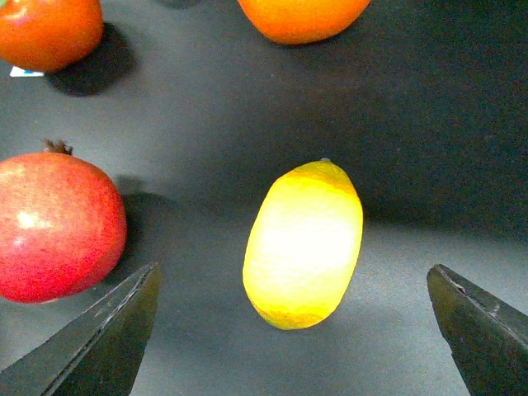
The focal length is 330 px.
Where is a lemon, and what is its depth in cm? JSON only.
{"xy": [304, 244], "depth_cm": 13.4}
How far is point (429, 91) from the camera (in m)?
0.21
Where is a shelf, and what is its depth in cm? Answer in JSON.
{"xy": [190, 107], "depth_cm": 24.0}
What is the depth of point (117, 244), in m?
0.18
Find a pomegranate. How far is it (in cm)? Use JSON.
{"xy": [54, 227], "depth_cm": 14.7}
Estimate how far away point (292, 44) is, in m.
0.23
